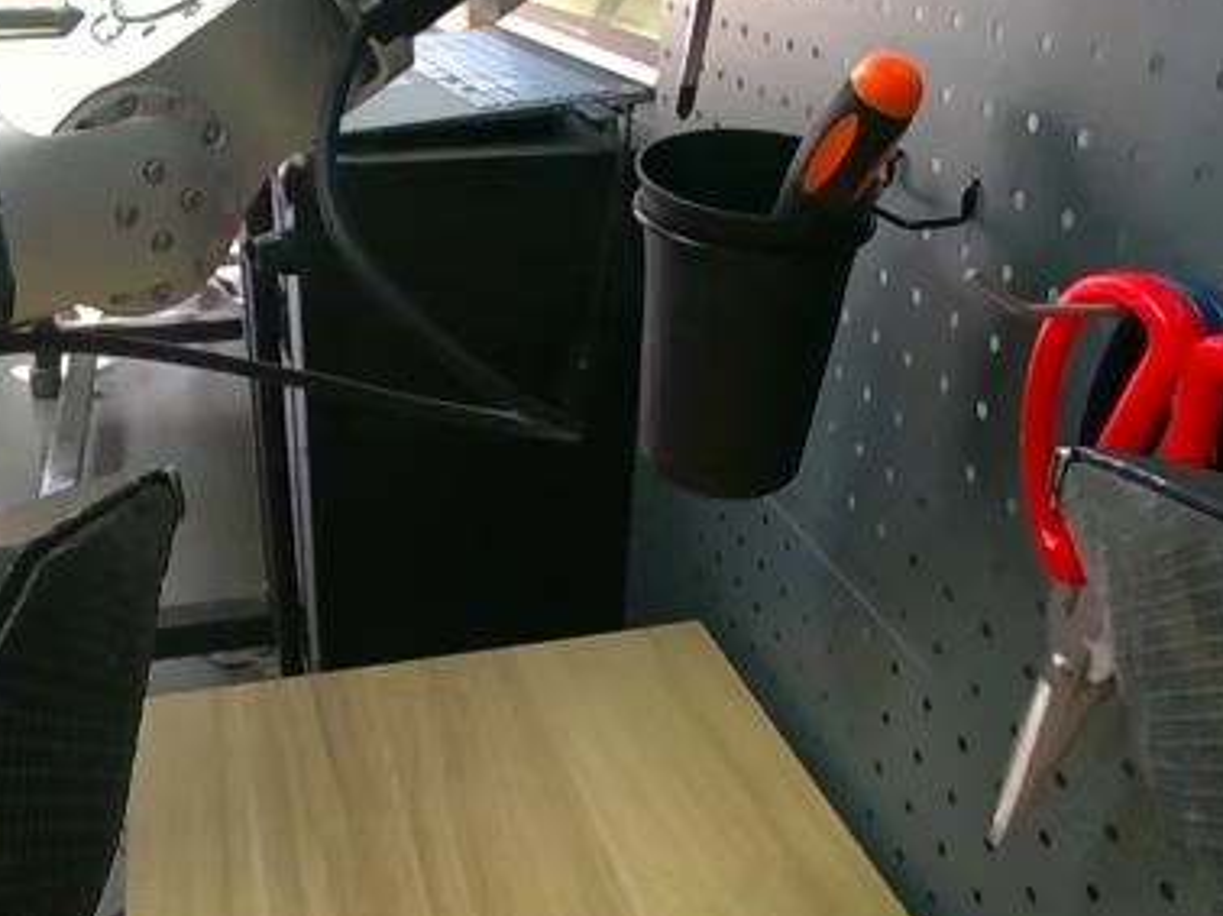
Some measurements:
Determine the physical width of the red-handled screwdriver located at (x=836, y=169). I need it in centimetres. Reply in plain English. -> A gripper closing on the red-handled screwdriver located at (x=836, y=169) needs an opening of about 2.4cm.
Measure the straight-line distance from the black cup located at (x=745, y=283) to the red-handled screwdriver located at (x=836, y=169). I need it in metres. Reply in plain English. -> The black cup located at (x=745, y=283) and the red-handled screwdriver located at (x=836, y=169) are 0.047m apart.
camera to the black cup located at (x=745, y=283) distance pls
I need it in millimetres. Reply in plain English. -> The black cup located at (x=745, y=283) sits 403mm from the camera.
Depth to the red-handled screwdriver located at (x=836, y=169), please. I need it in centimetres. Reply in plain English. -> Relative to the camera, the red-handled screwdriver located at (x=836, y=169) sits at a depth of 37.5cm.
